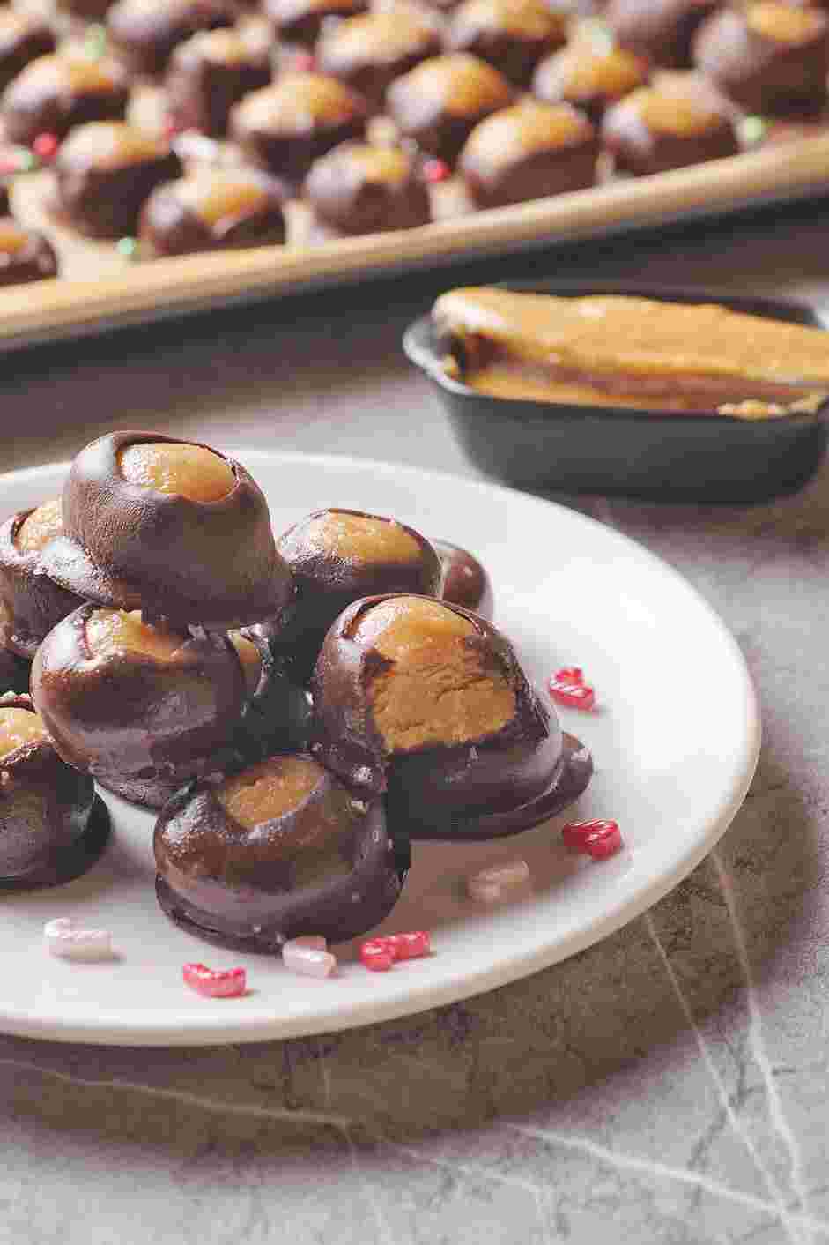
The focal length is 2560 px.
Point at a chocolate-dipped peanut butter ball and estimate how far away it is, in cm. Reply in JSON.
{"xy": [439, 721], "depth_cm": 33.3}
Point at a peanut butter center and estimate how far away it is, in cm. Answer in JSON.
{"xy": [431, 677], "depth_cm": 33.3}
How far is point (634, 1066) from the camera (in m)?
0.325
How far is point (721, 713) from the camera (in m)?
0.362
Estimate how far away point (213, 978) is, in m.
0.314
